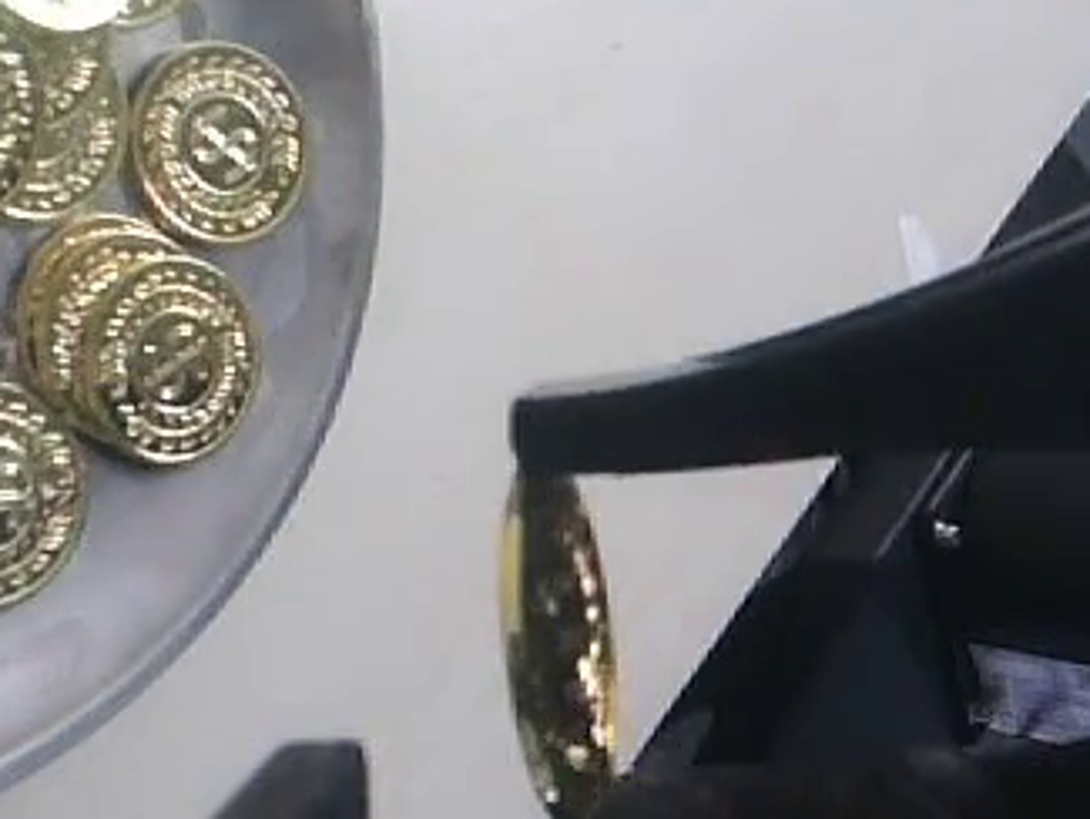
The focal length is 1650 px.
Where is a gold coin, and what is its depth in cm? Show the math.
Pixel: (219, 135)
Edge pixels: (219, 45), (219, 243)
Apparent size = 243 - 45 = 198 px
Physical size: about 3.3 cm
Distance = focal length * physical size / apparent size = 1650 * 3.3 / 198 = 27.5 cm
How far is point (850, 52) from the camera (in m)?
0.48
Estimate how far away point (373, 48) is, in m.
0.30
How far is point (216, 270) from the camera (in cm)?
28.2
